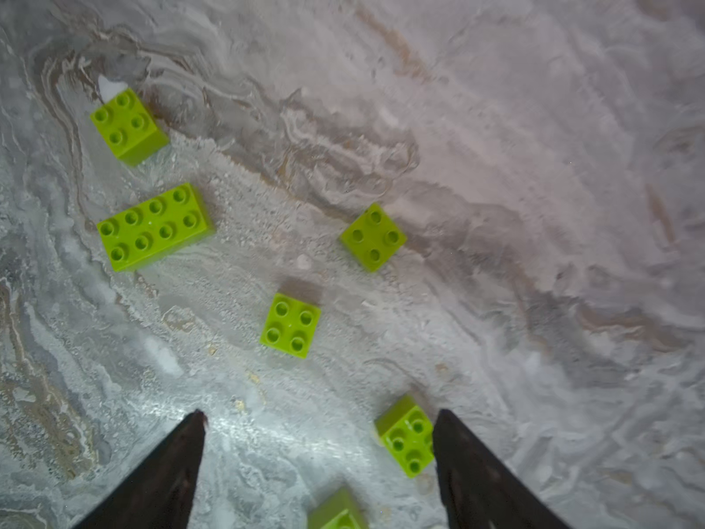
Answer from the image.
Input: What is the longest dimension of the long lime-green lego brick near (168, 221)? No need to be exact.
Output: 7 cm
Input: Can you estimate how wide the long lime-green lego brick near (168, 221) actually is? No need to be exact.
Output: 4 cm
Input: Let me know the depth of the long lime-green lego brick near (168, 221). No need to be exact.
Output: 19 cm
